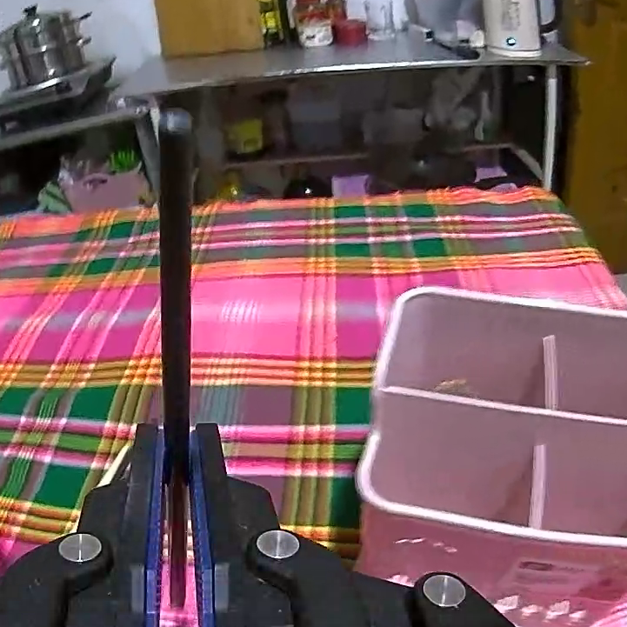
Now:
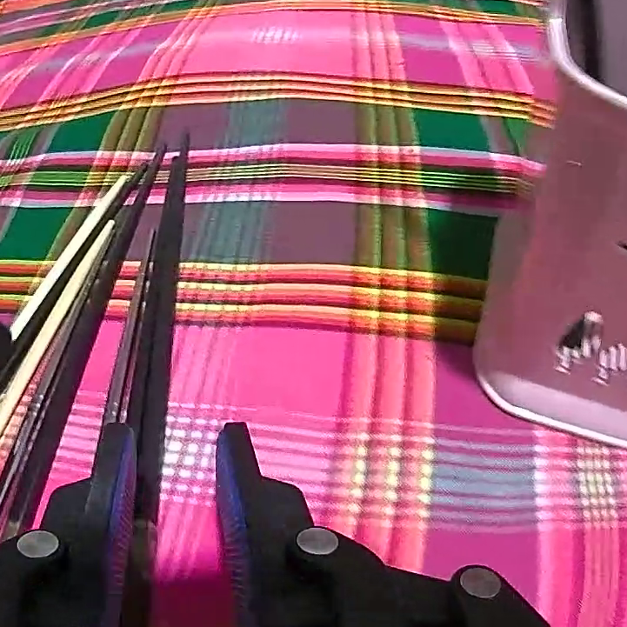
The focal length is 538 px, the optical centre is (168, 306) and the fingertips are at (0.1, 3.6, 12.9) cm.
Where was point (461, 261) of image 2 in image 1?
[351, 518]
